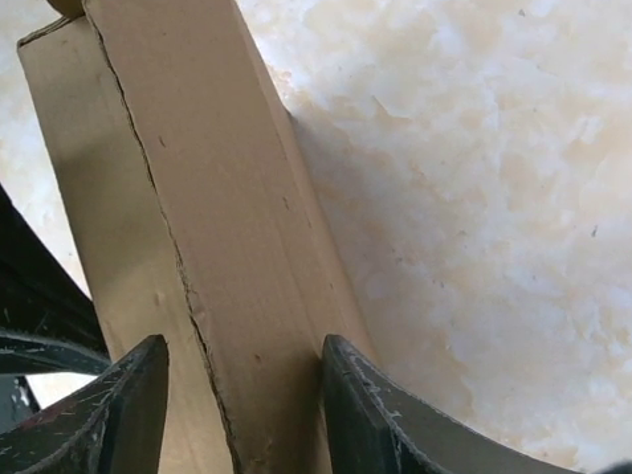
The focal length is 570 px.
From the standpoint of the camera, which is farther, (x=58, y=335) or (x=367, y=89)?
(x=367, y=89)

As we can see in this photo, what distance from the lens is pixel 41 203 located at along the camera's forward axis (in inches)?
15.53

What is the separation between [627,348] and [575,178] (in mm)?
95

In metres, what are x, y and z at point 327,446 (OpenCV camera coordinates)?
(0.003, 0.053, 0.143)

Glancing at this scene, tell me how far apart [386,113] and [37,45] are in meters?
0.211

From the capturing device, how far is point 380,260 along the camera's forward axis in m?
0.345

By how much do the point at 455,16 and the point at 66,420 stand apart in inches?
12.97

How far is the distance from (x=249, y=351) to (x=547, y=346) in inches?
9.29

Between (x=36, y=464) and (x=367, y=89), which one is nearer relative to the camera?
(x=36, y=464)

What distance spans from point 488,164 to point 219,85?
21.3cm

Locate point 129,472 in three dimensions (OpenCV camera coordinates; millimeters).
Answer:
(-32, 41, 94)

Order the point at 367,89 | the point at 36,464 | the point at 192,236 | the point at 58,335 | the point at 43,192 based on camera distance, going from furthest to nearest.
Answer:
the point at 43,192 → the point at 367,89 → the point at 58,335 → the point at 192,236 → the point at 36,464

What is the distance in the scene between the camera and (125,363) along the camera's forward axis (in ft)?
0.380

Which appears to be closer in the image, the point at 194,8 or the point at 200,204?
the point at 200,204

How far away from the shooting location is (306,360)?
149 mm

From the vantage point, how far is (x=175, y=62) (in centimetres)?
15.9

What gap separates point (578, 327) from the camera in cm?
32.2

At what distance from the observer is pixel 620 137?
1.070 feet

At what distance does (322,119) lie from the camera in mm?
360

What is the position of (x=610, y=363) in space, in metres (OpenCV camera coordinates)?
(0.156, 0.068, 0.317)

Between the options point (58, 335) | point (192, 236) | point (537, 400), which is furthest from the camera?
point (537, 400)

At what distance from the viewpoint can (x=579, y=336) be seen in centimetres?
32.1

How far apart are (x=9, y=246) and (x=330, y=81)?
0.247 metres
